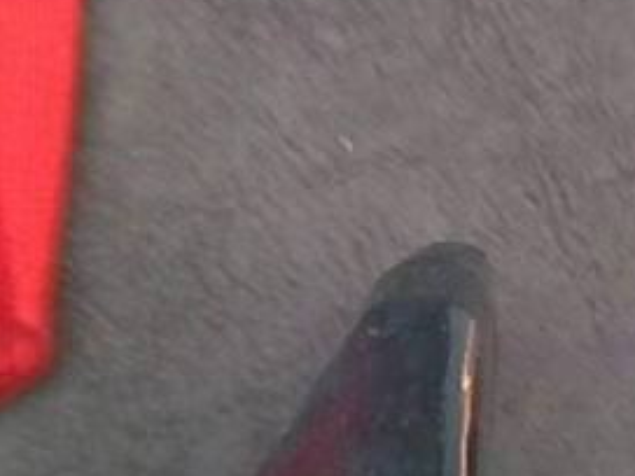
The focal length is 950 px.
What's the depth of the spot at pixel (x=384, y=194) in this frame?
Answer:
Around 5.2 inches.
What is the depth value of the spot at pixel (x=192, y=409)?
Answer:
It's 5.2 inches away.
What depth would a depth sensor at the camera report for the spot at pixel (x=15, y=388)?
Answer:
Estimated at 5.0 inches.
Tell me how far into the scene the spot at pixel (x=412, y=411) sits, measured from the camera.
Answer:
Maybe 2.5 inches.
